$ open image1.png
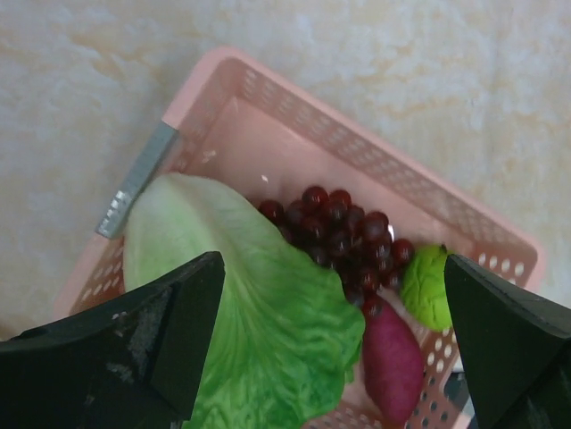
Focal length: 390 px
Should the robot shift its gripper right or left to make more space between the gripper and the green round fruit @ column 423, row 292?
left
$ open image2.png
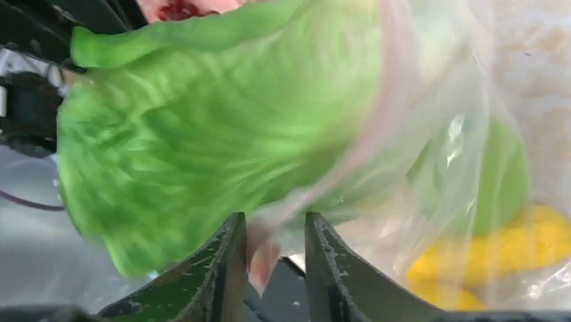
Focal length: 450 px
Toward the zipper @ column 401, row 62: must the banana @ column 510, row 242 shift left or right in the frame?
left
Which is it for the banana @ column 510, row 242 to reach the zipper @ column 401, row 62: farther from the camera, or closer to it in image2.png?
closer
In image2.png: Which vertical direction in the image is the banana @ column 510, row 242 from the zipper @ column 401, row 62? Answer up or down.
down
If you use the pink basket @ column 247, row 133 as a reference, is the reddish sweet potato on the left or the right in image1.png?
right
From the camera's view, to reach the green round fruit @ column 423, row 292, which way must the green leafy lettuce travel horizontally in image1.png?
right
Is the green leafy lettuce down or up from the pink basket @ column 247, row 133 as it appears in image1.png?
down
